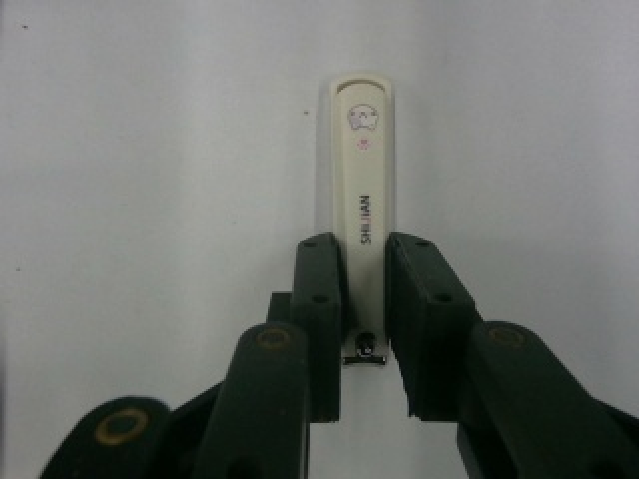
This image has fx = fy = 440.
Prompt: Which is closest to the camera between the white table located at (584, 180) and the cream nail clipper located at (364, 190)?
Response: the cream nail clipper

Prompt: Looking at this photo, what's the depth of the spot at pixel (4, 288)?
Response: roughly 11.0 centimetres

Prompt: What distance is the spot at pixel (184, 130) from the camera at?
Response: roughly 11.1 centimetres

Prompt: Could you estimate how far the spot at pixel (390, 328) is from the camera?
Response: roughly 8.8 centimetres

Prompt: Along the viewing direction, how far away is the spot at pixel (444, 312)?
Response: roughly 6.8 centimetres

Prompt: Answer this for the image: the spot at pixel (598, 168) closer to the camera than the spot at pixel (396, 290)? (Y/N)
Response: N

Prompt: distance the white table located at (584, 180) and the cream nail clipper located at (364, 190)
Response: roughly 6.5 centimetres

